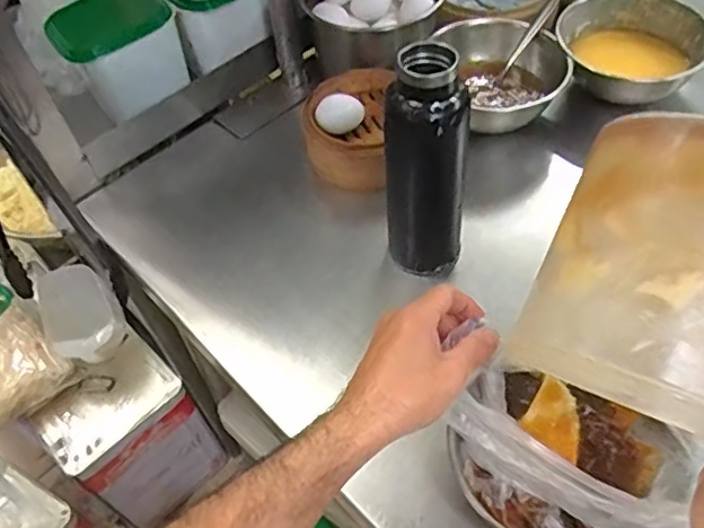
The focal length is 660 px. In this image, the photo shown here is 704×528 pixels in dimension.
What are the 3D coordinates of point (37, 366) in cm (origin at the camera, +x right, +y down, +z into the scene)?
(-51.7, 16.8, 108.5)

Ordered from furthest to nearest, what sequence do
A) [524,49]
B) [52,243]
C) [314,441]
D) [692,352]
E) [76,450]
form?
[52,243] → [76,450] → [524,49] → [314,441] → [692,352]

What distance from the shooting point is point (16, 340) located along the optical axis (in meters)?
1.11

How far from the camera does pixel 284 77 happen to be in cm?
85.2

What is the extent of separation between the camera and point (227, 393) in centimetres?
108.4

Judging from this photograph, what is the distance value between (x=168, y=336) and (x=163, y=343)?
0.062ft

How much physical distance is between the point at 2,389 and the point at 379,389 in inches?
35.38

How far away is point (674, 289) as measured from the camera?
1.018ft

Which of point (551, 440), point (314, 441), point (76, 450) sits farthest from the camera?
point (76, 450)

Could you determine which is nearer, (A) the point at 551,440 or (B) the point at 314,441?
(B) the point at 314,441

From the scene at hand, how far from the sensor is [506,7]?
0.81 m

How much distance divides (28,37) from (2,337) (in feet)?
1.76

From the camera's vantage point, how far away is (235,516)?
0.37 metres

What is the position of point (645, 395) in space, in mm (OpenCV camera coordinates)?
(139, 62, 311)

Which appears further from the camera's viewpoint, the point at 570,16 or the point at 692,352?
the point at 570,16

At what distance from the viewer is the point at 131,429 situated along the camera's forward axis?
113.4 centimetres

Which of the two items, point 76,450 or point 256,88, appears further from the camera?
point 76,450

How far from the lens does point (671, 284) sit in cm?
31.1

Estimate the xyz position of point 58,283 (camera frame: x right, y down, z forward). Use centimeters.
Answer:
(-51.3, 3.4, 115.1)

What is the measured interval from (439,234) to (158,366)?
0.73 metres

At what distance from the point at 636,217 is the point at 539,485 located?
0.19 metres

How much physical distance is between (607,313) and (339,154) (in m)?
0.42

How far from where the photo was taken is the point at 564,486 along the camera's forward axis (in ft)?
1.34
